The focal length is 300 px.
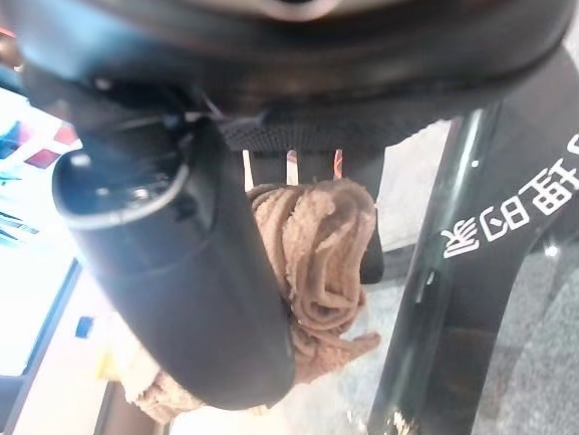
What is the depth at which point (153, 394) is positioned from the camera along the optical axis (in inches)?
4.70

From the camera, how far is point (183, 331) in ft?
0.202

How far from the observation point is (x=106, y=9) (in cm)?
4.1

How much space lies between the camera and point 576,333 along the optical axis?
373 mm

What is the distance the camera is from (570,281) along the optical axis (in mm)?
394

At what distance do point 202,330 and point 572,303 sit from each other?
0.510 metres

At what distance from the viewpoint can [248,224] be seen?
0.062m

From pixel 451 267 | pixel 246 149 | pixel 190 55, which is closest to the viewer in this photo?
pixel 190 55

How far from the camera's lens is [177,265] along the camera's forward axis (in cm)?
5.3

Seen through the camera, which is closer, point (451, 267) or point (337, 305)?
point (337, 305)

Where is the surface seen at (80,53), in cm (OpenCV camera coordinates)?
(-3.0, -2.4, 4.5)

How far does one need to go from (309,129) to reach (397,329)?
0.208 meters

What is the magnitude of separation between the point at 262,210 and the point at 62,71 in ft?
0.164

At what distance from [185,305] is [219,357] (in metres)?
0.019

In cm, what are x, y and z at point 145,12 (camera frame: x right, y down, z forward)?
(-1.9, -2.7, 4.1)

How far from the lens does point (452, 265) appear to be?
0.673ft

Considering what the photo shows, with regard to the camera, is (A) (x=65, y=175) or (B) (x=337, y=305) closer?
(A) (x=65, y=175)

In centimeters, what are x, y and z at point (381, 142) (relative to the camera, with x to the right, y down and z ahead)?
(2.1, -1.7, 7.2)

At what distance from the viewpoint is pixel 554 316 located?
0.400 m

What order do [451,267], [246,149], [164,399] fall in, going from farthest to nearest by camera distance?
[451,267]
[164,399]
[246,149]

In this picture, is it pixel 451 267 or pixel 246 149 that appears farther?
pixel 451 267

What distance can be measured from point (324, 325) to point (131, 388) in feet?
0.311

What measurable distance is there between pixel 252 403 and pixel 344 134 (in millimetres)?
75
